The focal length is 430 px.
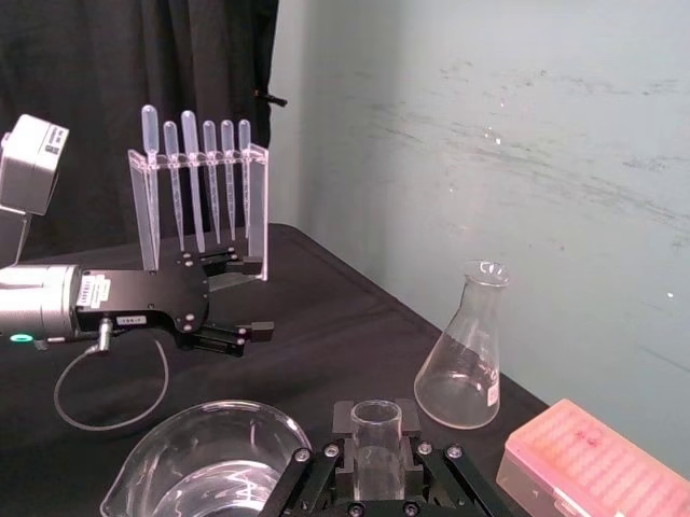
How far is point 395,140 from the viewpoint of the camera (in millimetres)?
929

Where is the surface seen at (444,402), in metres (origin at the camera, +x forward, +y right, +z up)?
(0.398, 0.090, -0.129)

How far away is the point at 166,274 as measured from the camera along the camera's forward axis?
358 mm

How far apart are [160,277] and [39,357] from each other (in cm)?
20.6

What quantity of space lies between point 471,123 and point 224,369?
59.2cm

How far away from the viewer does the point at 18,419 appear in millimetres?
369

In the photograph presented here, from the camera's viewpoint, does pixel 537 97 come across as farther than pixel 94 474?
Yes

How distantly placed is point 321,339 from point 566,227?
0.421 meters

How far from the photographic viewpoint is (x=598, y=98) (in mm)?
576

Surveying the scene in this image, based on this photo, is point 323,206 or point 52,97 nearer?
point 52,97

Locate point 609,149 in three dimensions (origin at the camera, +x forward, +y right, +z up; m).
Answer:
(0.579, 0.358, 0.160)

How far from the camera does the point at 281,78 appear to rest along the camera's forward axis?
1.281 metres

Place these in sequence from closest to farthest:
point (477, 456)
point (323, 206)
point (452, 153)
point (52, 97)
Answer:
point (477, 456) → point (452, 153) → point (52, 97) → point (323, 206)

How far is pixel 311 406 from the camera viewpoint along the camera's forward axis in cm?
41.2

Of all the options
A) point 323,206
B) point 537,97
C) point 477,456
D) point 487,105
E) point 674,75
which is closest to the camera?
point 477,456

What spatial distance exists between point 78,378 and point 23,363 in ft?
0.219

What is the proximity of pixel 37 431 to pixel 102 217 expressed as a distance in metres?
0.826

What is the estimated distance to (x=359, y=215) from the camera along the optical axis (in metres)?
1.095

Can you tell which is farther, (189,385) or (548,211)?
(548,211)

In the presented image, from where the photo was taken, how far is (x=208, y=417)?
9.79 inches

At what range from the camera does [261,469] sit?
0.268m

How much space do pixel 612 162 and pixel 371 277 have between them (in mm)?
636

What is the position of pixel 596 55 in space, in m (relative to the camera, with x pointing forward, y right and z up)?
(0.568, 0.334, 0.284)
